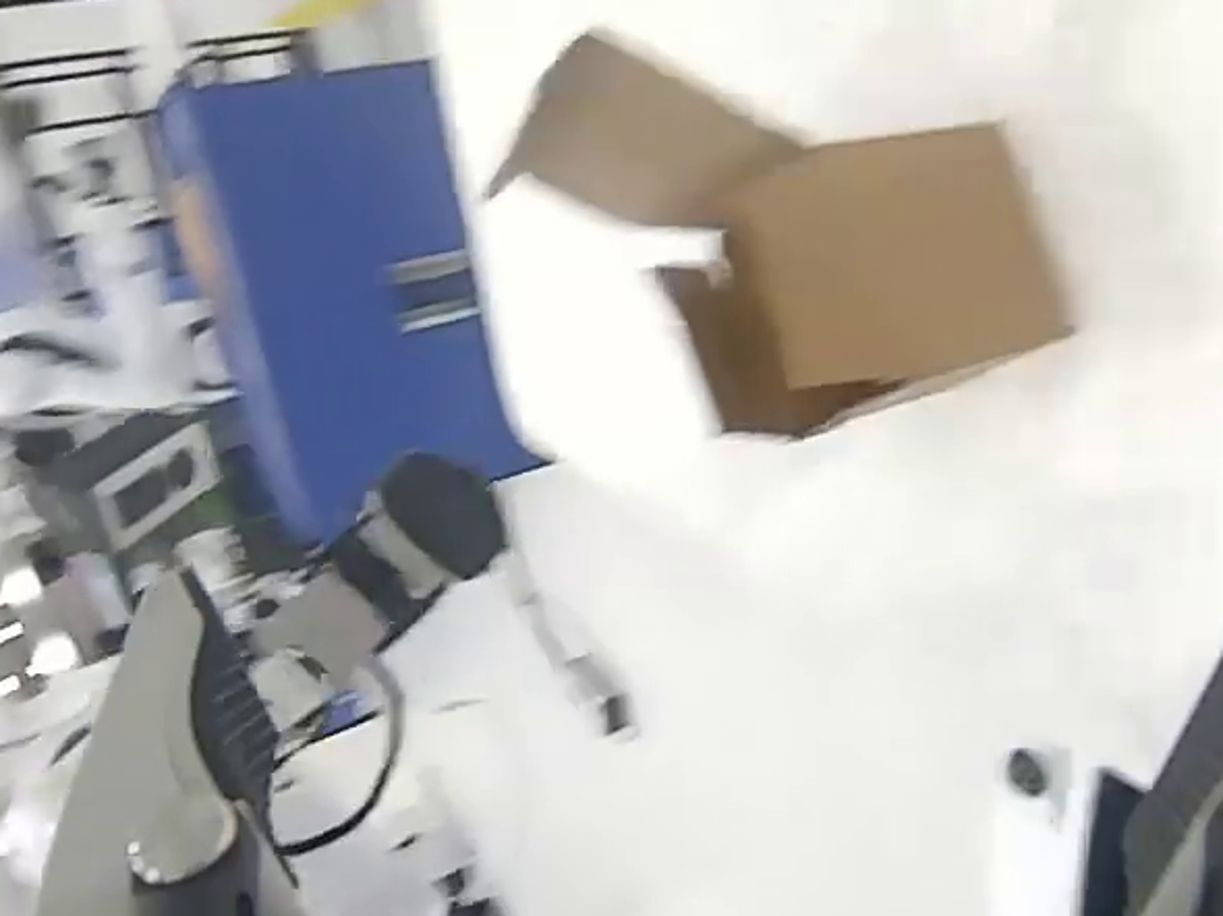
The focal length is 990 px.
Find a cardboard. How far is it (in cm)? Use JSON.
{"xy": [871, 272], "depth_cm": 32.4}
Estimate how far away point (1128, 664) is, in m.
0.376
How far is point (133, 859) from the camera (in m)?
0.079
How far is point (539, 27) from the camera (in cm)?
61.8
